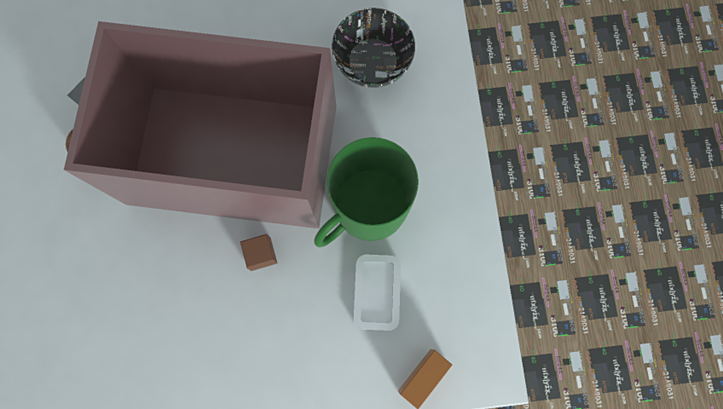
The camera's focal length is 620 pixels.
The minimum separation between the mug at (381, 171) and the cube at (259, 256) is 6 cm.
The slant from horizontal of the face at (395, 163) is 89°.
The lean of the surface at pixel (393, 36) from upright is 34°.
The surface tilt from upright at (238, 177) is 90°.
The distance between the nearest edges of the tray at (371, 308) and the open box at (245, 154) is 6 cm.
